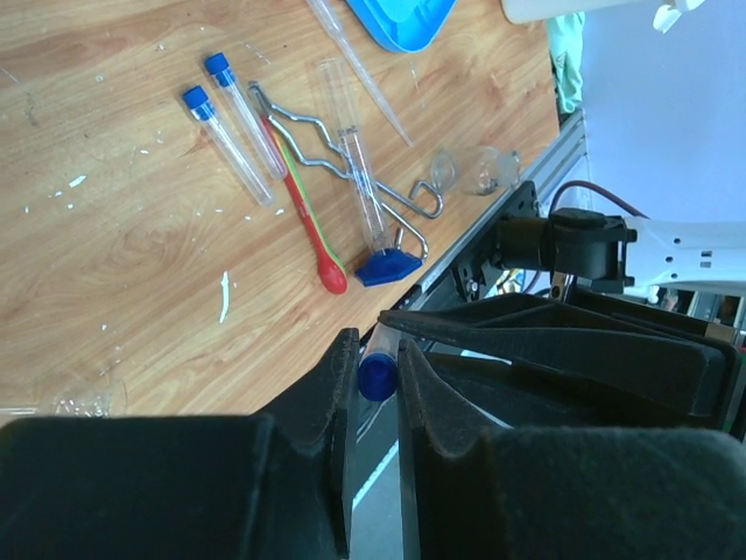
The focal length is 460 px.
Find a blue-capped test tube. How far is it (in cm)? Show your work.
Pixel: (195, 98)
Endpoints: (190, 90), (270, 204)
Span in the image = sqrt((270 - 190)**2 + (204 - 90)**2) = 139 px
Physical span ~ 8.5 cm
Depth = focal length * physical span / span in the image = 460 * 8.5 / 139 = 28.1 cm
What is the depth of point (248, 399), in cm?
32.6
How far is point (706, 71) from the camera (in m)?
0.59
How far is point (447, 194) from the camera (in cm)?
46.8
